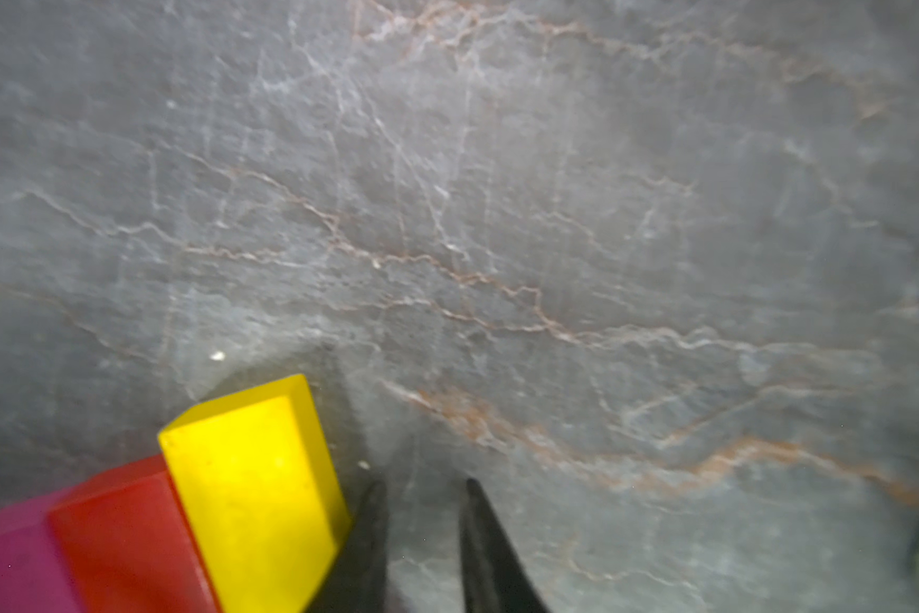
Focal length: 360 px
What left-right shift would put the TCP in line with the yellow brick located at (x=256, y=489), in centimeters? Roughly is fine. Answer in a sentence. The lateral move that lines the hand up with the yellow brick located at (x=256, y=489) is 4 centimeters to the left.
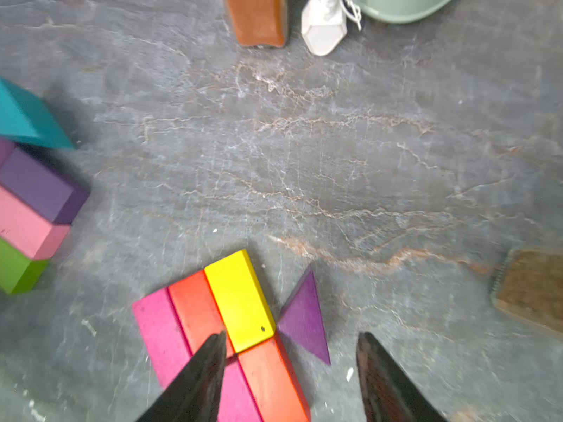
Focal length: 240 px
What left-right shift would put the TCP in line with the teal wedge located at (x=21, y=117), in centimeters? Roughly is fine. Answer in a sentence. The lateral move that lines the hand up with the teal wedge located at (x=21, y=117) is 20 centimeters to the left.
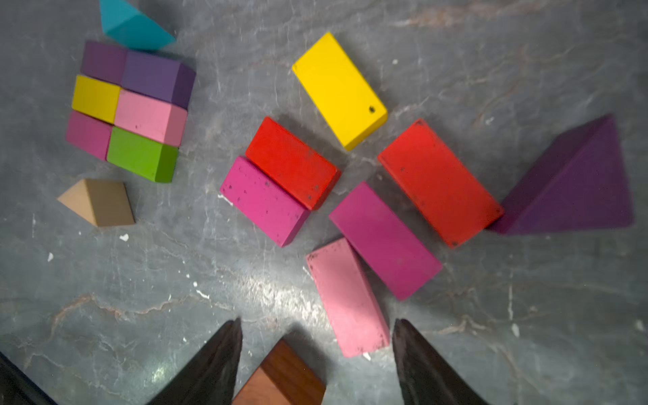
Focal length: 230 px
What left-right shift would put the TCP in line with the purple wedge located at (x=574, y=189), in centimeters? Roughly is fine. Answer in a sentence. The lateral move that lines the hand up with the purple wedge located at (x=574, y=189) is 10 centimeters to the right.
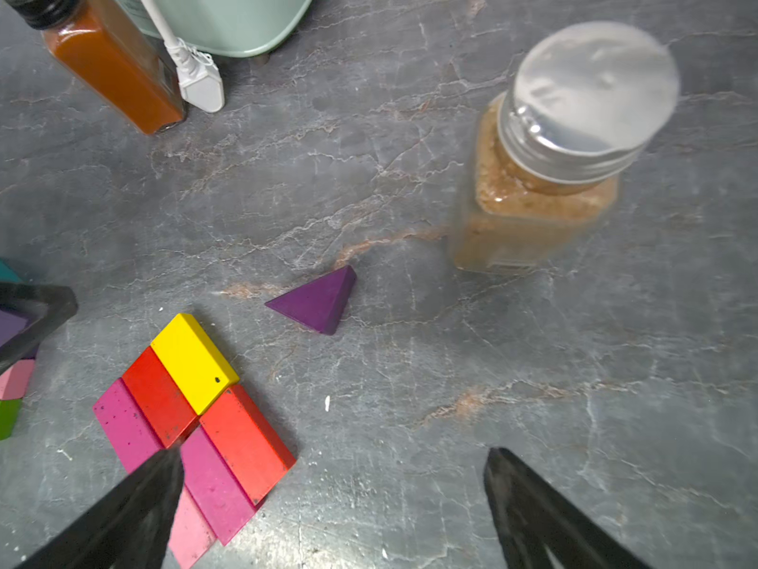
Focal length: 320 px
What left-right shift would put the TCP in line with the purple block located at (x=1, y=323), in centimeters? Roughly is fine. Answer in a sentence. The lateral move that lines the hand up with the purple block located at (x=1, y=323) is 27 centimeters to the left.
